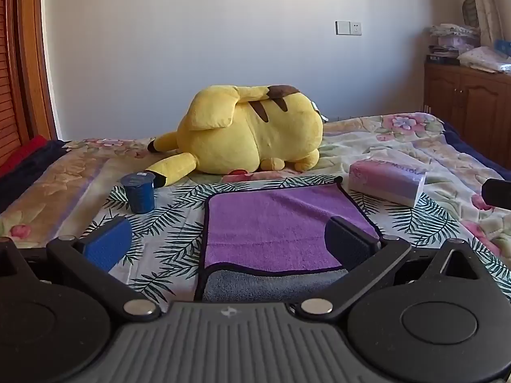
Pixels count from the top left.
How long is the blue cup at its longest point? Measure in inches. No need to be exact. Leave out the unit.
=> 3
Of the purple towel and the yellow plush toy, which is a longer way from the camera?
=> yellow plush toy
